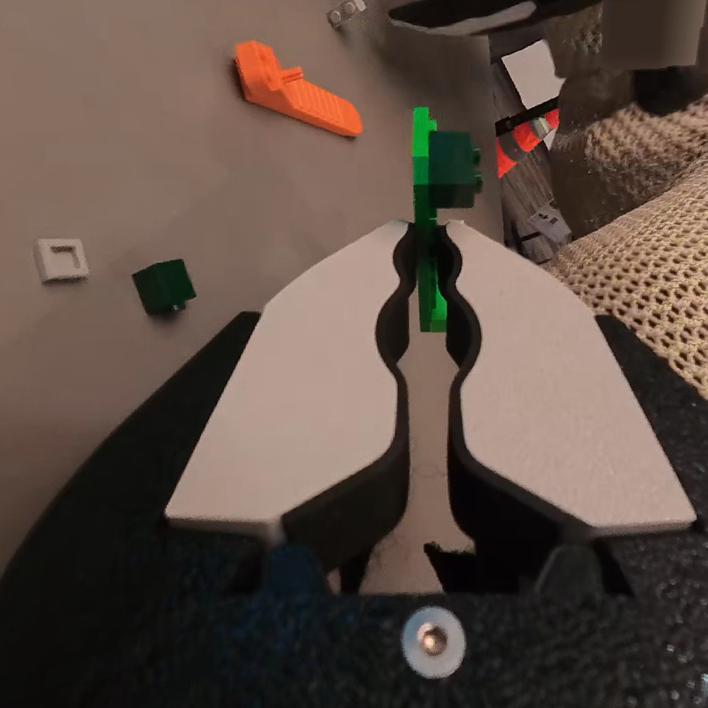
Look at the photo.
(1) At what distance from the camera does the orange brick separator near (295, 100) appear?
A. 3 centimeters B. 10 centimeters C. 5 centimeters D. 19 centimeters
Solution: D. 19 centimeters
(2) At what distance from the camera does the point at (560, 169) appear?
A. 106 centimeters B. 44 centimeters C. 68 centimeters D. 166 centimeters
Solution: B. 44 centimeters
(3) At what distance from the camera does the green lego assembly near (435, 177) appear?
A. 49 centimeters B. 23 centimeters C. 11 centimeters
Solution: C. 11 centimeters
